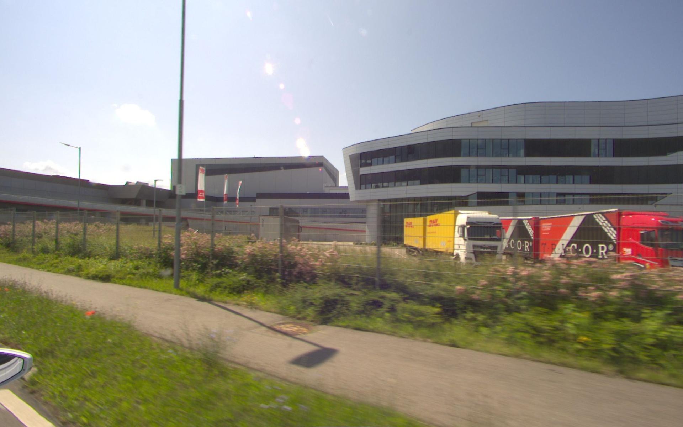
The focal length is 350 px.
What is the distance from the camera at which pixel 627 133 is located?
5322 centimetres

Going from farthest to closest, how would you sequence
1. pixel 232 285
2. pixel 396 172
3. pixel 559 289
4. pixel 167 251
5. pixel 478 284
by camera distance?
pixel 396 172
pixel 167 251
pixel 232 285
pixel 478 284
pixel 559 289

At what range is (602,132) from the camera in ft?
175

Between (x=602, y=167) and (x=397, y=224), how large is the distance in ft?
202

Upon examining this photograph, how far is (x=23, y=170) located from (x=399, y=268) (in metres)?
101

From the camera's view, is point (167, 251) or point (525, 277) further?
point (167, 251)

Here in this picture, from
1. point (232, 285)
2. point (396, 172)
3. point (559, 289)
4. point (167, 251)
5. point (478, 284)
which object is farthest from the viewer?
point (396, 172)

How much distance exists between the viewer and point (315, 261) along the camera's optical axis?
315 inches

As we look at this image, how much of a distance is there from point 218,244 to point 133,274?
2393 millimetres

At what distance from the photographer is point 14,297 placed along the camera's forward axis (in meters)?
5.92

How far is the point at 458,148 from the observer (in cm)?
5550

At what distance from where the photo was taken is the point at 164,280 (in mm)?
9273

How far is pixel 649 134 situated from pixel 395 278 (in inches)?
2592

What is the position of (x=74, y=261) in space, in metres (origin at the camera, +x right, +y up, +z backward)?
(-8.99, -1.34, -11.73)

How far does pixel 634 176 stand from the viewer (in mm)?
53115

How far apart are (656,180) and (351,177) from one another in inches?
1897

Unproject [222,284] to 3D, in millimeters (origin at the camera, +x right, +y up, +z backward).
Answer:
(-2729, -1425, -7990)

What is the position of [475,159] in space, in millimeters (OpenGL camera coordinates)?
(21008, 9055, -54921)

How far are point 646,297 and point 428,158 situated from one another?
2169 inches

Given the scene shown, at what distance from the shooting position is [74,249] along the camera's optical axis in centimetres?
1387

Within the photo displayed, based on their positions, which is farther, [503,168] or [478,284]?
[503,168]

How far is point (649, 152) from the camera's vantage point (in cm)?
5278
